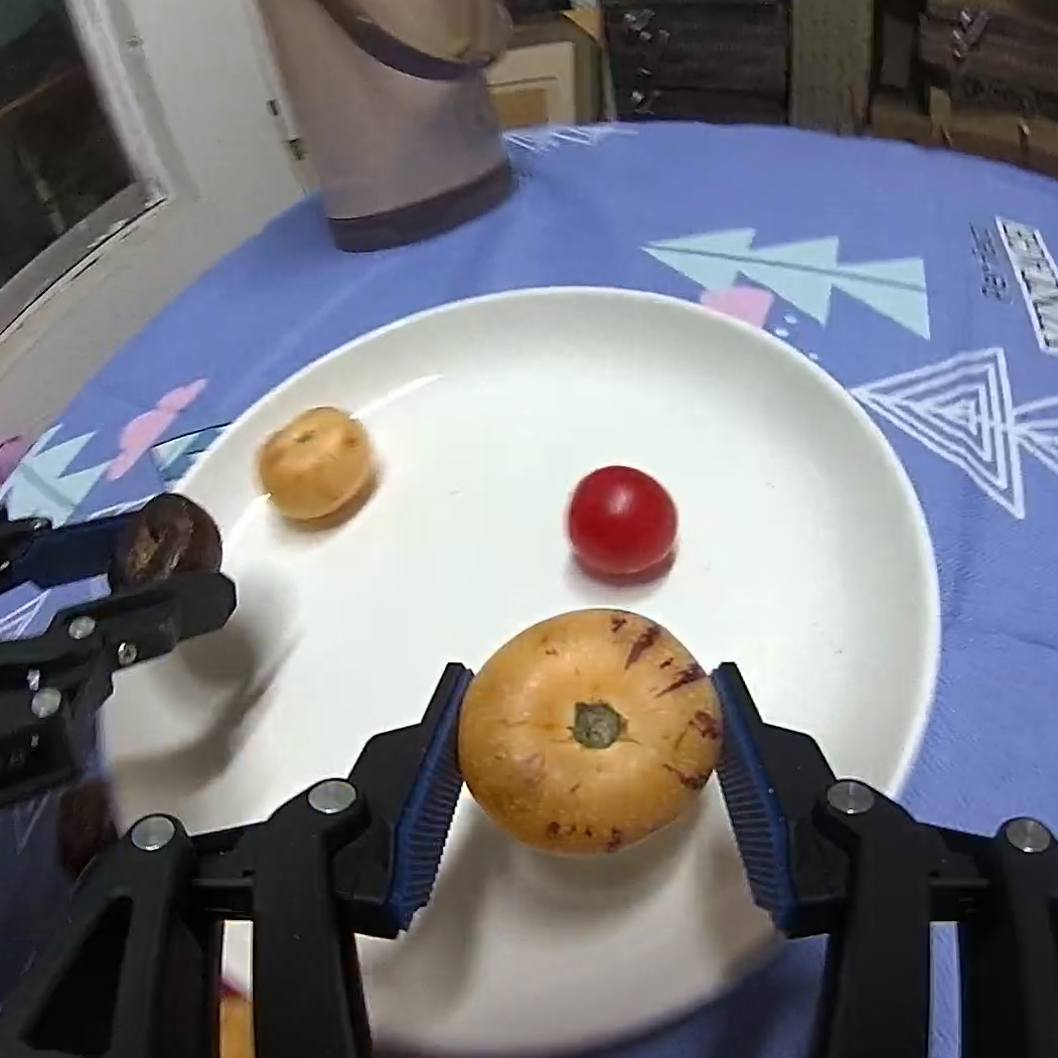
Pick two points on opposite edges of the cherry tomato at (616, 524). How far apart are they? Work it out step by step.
Physical size ≈ 3.1 cm
Edge pixels: (566, 524), (677, 524)
Apparent size = 677 - 566 = 111 px
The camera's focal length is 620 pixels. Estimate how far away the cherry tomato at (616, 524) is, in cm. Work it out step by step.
Distance = focal length · physical size / apparent size = 620 · 3.1 / 111 = 17.3 cm
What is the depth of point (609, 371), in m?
0.23
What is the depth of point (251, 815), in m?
0.15
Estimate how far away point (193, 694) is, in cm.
17.3
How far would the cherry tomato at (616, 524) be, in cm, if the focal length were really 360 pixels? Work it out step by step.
Distance = focal length · physical size / apparent size = 360 · 3.1 / 111 = 10.1 cm
